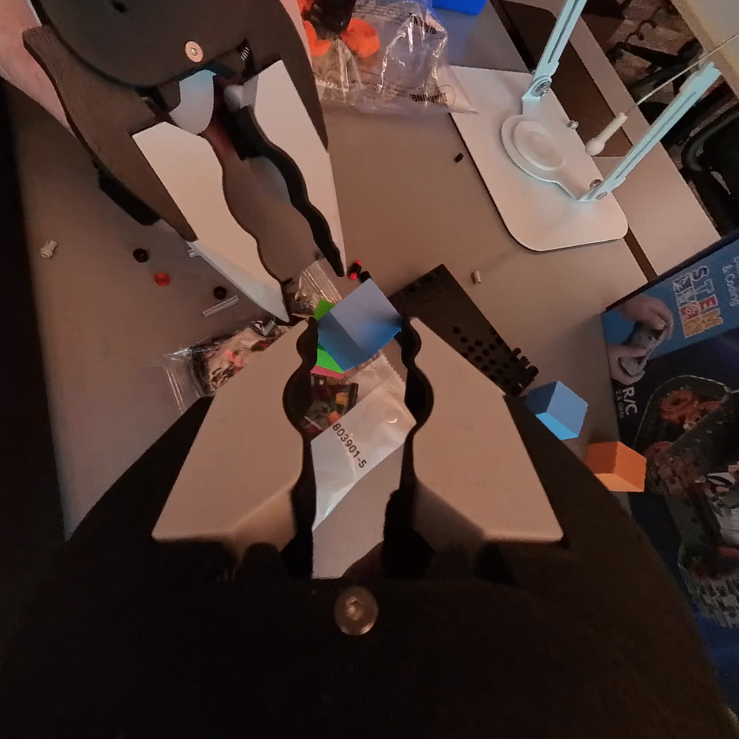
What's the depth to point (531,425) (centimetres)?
roughly 8.7 cm
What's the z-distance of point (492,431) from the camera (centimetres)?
roughly 8.5 cm
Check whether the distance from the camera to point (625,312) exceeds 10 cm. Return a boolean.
true
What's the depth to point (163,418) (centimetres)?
roughly 19.6 cm
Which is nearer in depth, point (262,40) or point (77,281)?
point (262,40)
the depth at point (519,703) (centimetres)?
roughly 4.4 cm
